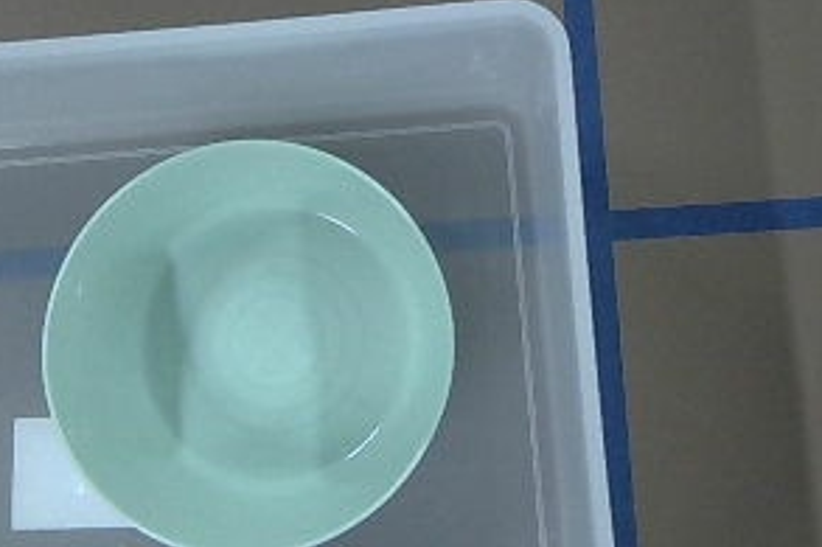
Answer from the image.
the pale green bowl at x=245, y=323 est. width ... 12 centimeters
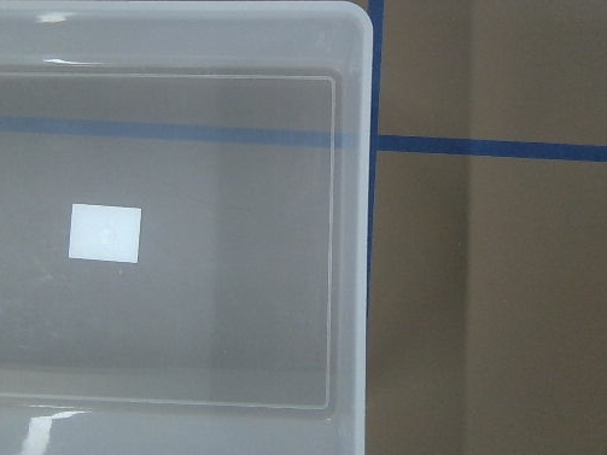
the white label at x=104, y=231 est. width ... 4 centimeters
